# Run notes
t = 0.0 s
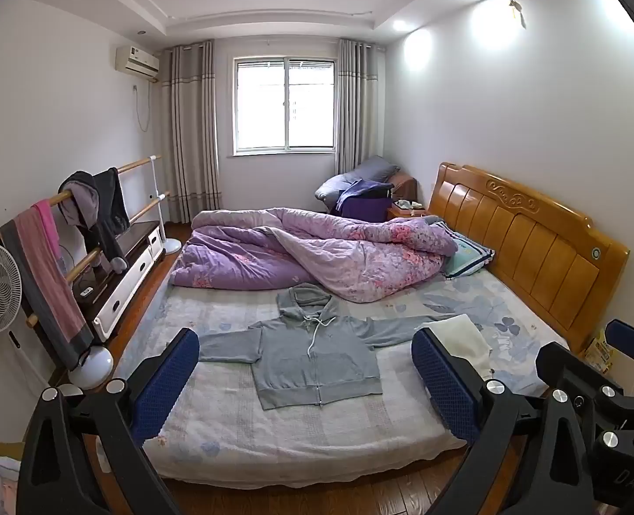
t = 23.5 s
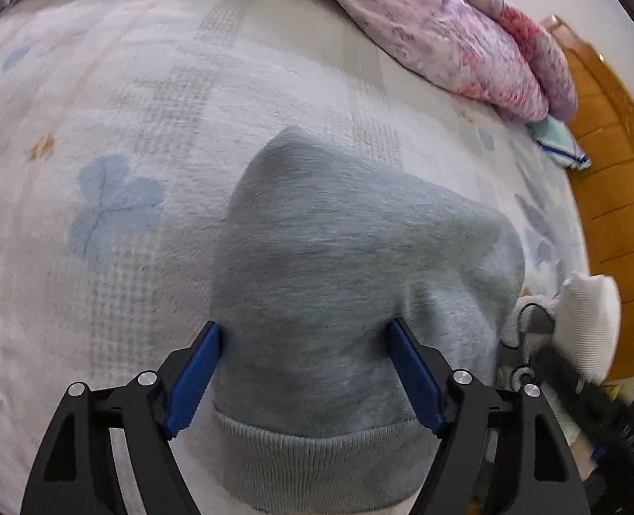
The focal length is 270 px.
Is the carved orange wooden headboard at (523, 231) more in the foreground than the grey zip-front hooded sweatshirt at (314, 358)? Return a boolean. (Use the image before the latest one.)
false
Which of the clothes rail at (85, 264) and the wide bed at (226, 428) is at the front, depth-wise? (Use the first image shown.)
wide bed
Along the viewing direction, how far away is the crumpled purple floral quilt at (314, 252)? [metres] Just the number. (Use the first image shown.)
1.43
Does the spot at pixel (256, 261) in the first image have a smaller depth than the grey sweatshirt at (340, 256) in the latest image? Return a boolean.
false
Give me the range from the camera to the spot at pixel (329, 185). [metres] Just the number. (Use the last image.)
0.12
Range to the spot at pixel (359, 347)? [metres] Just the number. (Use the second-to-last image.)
1.04
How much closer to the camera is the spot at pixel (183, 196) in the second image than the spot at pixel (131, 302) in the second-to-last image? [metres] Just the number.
1.68
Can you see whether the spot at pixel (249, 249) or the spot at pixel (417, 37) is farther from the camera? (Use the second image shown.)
spot at pixel (417, 37)
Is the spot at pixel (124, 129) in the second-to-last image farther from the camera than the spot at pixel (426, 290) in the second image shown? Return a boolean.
true
